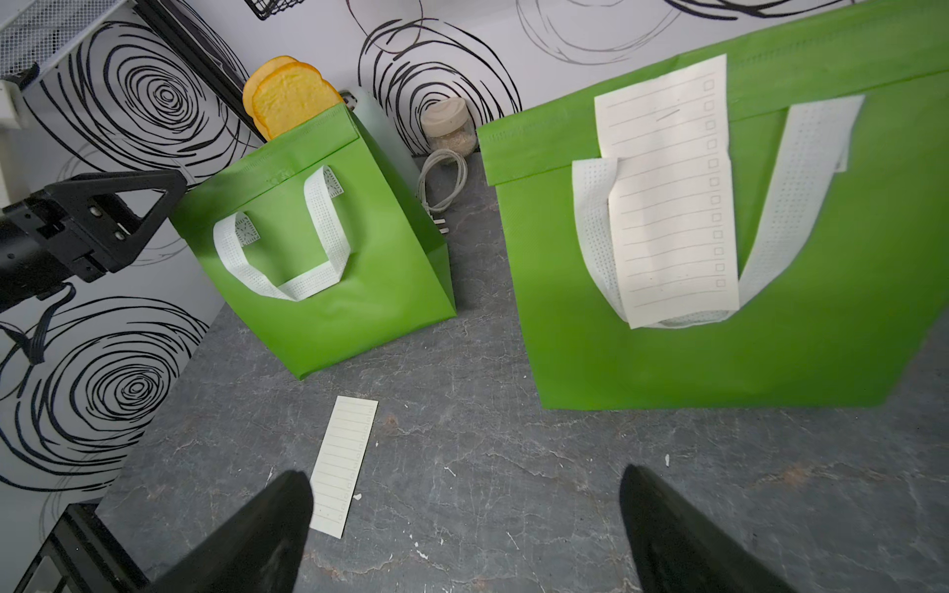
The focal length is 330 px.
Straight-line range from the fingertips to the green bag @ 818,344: 259 mm.
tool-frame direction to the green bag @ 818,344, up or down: Down.
